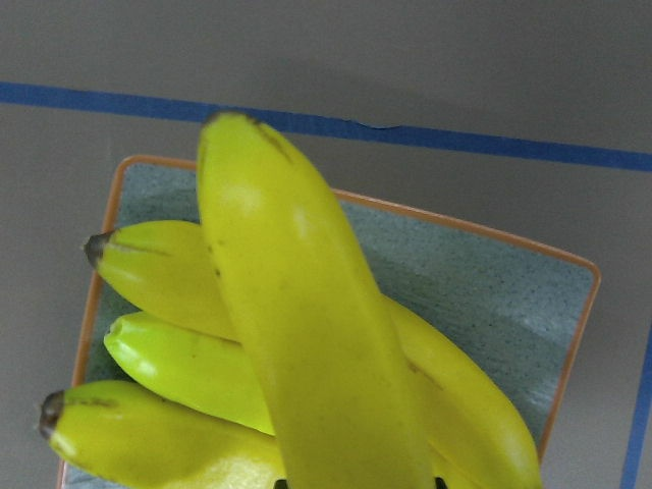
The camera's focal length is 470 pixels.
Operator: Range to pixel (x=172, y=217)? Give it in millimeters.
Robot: 193 millimeters
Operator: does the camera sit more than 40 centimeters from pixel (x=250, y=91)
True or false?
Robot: false
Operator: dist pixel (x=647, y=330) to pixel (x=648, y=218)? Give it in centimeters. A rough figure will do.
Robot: 7 centimeters
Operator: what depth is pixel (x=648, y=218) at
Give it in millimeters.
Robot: 276 millimeters
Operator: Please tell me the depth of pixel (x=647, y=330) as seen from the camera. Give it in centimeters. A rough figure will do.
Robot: 29 centimeters
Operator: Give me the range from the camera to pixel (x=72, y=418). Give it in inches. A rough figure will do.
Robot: 7 inches
